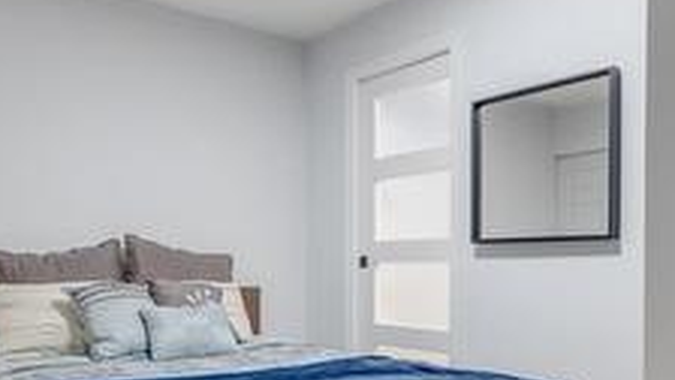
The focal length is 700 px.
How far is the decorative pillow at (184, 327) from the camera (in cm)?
285.4
